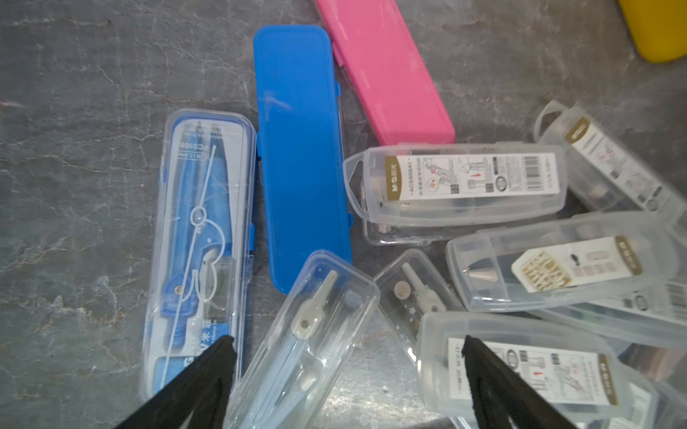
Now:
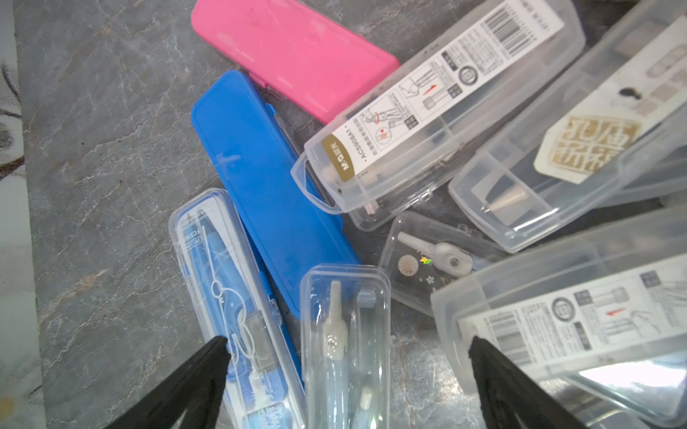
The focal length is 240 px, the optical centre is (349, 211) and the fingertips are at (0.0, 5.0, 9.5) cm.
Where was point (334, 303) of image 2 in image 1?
[324, 289]
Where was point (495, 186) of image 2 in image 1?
[479, 261]
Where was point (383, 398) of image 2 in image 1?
[327, 385]
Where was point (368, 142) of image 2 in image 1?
[420, 182]
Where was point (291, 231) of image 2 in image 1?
[308, 207]
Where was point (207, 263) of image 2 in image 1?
[199, 184]
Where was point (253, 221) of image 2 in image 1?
[273, 177]
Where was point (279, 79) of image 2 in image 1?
[361, 73]
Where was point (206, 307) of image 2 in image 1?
[172, 229]
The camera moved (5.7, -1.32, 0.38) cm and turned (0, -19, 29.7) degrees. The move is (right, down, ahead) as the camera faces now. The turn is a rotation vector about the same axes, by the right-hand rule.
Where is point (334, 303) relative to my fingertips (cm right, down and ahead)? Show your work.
Match in image 1: (324, 289)
Lens distortion: small
With the camera's turn undone = (324, 289) rotated by (0, 19, -29.7) degrees = (446, 274)
Disparity in x = 446 - 334 = 112 px
Pixels from centre = 446 - 349 = 97 px
Depth = (focal length * move right - pixels from centre * move ahead) / disparity = (240 * 5.7 - 97 * 0.38) / 112 = (1368 - 36.86) / 112 = 1331.14 / 112 = 11.9 cm
Right of the camera ≈ -0.8 cm
Down from the camera ≈ 4.2 cm
From the fingertips = (right, down, depth) - fingertips = (-0.8, 4.2, 11.9) - (0.0, 5.0, 9.5) = (-0.8, -0.8, 2.4) cm
Between the fingers? no
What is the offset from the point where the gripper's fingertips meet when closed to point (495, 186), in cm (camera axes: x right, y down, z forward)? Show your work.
Match in image 1: (479, 261)
Lens distortion: small
With the camera's turn undone = (479, 261) rotated by (0, 19, -29.7) degrees = (619, 159)
Disparity in x = 619 - 495 = 124 px
Pixels from centre = 619 - 349 = 270 px
Depth = (focal length * move right - pixels from centre * move ahead) / disparity = (240 * 5.7 - 270 * 0.38) / 124 = (1368 - 102.6) / 124 = 1265.4 / 124 = 10.2 cm
Right of the camera = (x - centre x) * depth / focal length = (495 - 349) * 10.2 / 240 = 6.2 cm
Down from the camera = (y - centre y) * depth / focal length = (186 - 211) * 10.2 / 240 = -1.1 cm
From the fingertips = (right, down, depth) - fingertips = (6.2, -1.1, 10.2) - (0.0, 5.0, 9.5) = (6.2, -6.1, 0.7) cm
Between the fingers? no
